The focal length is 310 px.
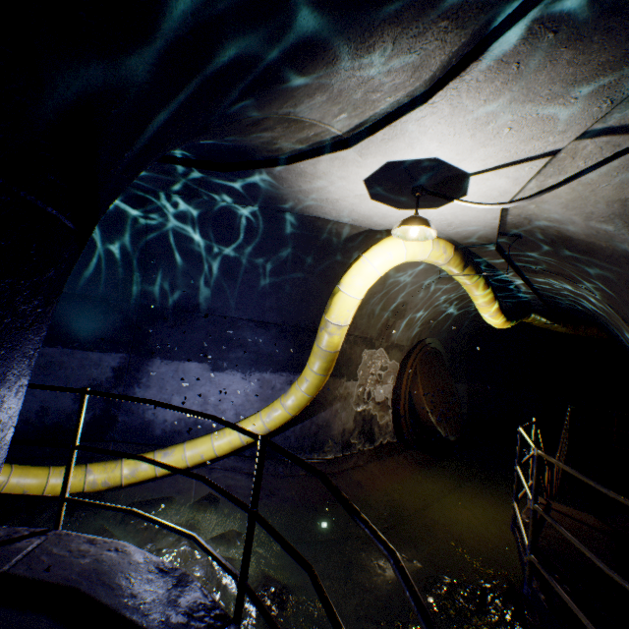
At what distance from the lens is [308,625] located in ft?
10.6

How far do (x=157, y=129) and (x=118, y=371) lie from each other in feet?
18.6

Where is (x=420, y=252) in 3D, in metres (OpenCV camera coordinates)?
(1.47, -0.87, 4.37)

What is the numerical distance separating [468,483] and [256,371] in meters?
6.29

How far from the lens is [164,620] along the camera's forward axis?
2.10 m

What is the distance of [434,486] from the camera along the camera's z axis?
7.11m

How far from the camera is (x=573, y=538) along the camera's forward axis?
2.47m

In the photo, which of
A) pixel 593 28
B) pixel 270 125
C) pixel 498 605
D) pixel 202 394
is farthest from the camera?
pixel 202 394

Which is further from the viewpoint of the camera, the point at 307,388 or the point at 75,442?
the point at 307,388

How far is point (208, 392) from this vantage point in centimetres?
595

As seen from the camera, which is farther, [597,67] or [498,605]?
[498,605]

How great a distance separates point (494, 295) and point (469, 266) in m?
1.37

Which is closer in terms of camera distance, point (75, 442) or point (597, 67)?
point (597, 67)

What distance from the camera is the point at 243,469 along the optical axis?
574 cm

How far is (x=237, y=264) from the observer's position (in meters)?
5.60

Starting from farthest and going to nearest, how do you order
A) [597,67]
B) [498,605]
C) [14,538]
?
[498,605] → [14,538] → [597,67]

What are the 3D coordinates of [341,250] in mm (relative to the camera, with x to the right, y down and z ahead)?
(456, -1086, 5305)

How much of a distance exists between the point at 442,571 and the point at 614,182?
5.17 meters

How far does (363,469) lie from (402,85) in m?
6.72

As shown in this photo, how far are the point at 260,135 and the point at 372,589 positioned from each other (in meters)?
5.30

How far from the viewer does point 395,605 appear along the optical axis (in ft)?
12.3

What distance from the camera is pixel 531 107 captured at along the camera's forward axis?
2.14 m

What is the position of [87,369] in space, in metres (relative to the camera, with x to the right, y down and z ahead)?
(-4.02, 0.97, 5.58)
